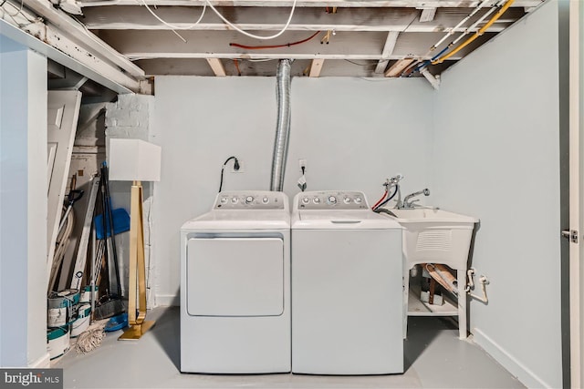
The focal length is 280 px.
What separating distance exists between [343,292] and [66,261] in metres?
2.46

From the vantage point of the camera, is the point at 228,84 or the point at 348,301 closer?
the point at 348,301

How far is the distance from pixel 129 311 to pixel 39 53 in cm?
186

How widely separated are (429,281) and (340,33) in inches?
85.4

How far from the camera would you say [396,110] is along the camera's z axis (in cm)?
274

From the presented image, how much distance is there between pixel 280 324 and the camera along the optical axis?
1.70 m

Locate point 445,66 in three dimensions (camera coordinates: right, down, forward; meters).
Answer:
(1.48, -1.24, 2.68)

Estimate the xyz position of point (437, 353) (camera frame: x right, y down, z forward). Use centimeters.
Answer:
(102, 112, 195)

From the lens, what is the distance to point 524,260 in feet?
5.41

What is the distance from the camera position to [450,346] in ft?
6.66

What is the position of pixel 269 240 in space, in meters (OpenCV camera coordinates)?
(-0.14, 0.28, 1.70)

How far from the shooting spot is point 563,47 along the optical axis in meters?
1.42

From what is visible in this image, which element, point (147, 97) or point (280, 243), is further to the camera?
point (147, 97)

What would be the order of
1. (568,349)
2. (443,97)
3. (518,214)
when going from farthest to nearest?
(443,97) > (518,214) > (568,349)

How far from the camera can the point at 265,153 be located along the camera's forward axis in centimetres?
273

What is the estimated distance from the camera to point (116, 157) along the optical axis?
205 cm

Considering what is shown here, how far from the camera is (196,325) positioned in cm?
170

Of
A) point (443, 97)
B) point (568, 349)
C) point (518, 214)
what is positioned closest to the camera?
point (568, 349)

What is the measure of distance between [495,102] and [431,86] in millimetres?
950

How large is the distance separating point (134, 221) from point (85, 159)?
1072 millimetres

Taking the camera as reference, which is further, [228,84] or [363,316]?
[228,84]

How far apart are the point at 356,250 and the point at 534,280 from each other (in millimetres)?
998

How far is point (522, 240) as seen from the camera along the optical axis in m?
1.66
